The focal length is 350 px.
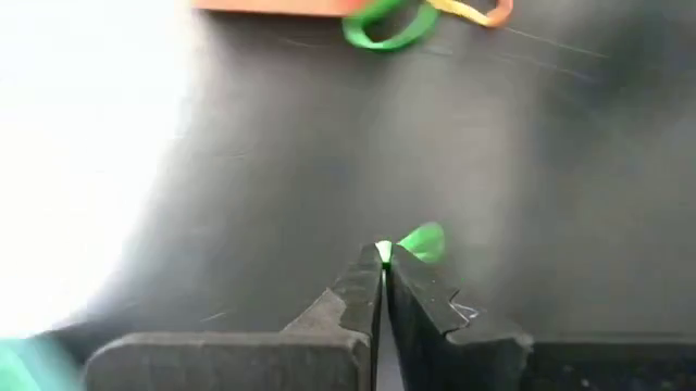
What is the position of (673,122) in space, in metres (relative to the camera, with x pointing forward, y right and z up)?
(0.159, 0.147, 0.035)

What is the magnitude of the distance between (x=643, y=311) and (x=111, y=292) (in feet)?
0.883

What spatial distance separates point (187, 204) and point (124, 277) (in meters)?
0.056

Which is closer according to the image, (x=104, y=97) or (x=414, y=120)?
(x=414, y=120)

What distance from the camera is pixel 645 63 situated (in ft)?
0.547

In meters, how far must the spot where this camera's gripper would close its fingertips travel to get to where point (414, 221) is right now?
0.069

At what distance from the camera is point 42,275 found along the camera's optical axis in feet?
0.704

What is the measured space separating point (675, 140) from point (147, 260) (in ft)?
0.902

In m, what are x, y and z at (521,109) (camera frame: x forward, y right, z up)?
(0.174, 0.085, 0.045)

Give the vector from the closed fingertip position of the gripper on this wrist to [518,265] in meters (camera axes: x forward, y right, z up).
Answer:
(0.052, 0.067, -0.011)

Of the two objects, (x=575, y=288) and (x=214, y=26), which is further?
(x=214, y=26)

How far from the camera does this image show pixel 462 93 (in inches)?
7.14

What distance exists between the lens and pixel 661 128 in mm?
160

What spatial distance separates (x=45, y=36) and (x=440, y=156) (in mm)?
295

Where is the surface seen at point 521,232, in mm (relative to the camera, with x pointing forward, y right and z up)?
(163, 79, -16)

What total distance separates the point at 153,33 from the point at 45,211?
13.5 centimetres

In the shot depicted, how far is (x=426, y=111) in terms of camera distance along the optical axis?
0.183 m

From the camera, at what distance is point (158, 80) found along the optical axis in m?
0.224

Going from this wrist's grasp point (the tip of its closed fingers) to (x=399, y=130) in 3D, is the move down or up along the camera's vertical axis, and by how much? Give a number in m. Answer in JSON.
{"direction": "up", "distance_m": 0.055}

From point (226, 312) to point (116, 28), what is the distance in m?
0.210

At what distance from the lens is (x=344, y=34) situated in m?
0.202

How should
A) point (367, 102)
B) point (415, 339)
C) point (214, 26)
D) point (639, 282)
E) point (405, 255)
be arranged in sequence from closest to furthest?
point (415, 339)
point (405, 255)
point (639, 282)
point (367, 102)
point (214, 26)

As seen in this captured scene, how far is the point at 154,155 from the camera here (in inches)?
8.41

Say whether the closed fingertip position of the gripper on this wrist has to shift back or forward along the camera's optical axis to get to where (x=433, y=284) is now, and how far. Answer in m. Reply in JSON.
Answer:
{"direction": "back", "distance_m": 0.032}

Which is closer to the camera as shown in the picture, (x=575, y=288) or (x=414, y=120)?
(x=575, y=288)

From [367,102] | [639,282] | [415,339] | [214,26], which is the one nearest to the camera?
[415,339]

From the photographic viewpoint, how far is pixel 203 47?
0.221 meters
